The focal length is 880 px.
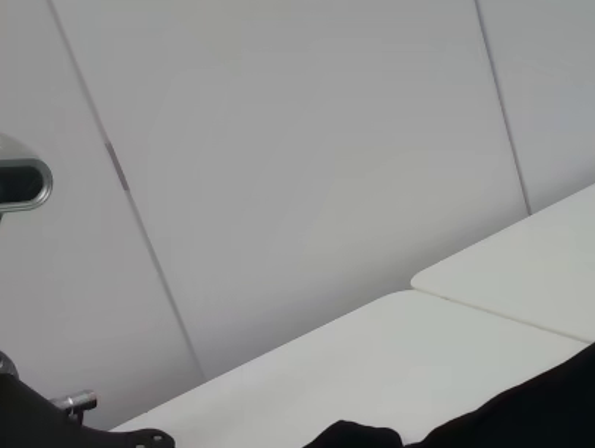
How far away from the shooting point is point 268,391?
28.22 inches

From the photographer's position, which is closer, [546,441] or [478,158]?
[546,441]

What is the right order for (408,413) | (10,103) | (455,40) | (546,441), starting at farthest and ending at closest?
(455,40) > (10,103) > (408,413) > (546,441)

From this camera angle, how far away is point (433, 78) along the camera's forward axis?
0.871m

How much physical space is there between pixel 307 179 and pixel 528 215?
0.851ft

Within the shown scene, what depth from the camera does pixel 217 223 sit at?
81.1 cm

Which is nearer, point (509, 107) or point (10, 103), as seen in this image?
point (10, 103)

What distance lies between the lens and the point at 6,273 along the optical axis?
29.66 inches

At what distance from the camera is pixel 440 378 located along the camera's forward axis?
63.6cm

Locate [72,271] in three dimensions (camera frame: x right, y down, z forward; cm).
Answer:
(-19.2, 4.1, 77.2)

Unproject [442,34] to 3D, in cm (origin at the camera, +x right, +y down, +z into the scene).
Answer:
(14.2, -18.5, 86.7)

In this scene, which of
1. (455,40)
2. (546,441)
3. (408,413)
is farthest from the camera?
(455,40)

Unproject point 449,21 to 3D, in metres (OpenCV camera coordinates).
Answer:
(0.149, -0.198, 0.868)

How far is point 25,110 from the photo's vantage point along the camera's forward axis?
74.0 centimetres

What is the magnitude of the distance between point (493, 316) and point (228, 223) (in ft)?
0.844

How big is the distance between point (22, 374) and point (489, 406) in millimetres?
409

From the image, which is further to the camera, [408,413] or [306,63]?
[306,63]

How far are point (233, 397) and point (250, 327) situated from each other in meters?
0.118

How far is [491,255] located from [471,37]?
0.219 metres

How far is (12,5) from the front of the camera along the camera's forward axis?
725 mm

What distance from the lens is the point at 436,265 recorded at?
865 mm

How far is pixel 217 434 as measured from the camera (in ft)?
2.209

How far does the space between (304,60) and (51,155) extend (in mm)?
239
